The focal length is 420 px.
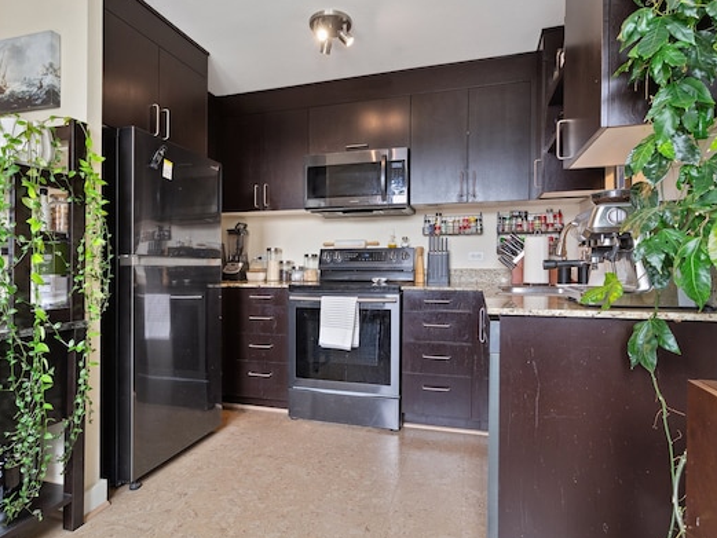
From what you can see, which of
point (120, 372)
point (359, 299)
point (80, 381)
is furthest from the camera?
point (359, 299)

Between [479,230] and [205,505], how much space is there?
241cm

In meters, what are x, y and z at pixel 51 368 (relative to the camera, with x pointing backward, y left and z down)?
(-1.48, 1.12, 0.36)

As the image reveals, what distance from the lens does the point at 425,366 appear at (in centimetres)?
264

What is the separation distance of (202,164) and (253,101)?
1148mm

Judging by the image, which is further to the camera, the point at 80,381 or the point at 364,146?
the point at 364,146

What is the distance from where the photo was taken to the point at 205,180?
7.64 feet

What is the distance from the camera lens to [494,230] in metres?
3.09

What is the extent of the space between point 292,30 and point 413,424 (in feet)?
8.23

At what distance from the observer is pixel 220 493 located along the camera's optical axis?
1840mm

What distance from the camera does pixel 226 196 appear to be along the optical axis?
328 centimetres

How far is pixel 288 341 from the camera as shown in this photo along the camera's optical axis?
9.33ft

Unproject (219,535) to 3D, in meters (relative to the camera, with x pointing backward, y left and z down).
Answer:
(-1.55, 0.53, 1.01)

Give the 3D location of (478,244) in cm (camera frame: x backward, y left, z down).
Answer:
(-311, -88, -18)

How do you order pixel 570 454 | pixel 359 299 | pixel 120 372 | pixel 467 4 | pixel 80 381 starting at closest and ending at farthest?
pixel 570 454
pixel 80 381
pixel 120 372
pixel 467 4
pixel 359 299

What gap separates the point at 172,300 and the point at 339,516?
4.13 ft

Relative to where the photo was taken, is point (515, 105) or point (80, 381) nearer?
point (80, 381)

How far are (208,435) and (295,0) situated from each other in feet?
8.06

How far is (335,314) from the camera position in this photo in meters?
2.67

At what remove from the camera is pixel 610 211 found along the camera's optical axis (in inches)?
55.3

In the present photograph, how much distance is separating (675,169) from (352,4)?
5.49 ft

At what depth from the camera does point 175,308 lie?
207cm

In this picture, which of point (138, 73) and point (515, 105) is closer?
point (138, 73)
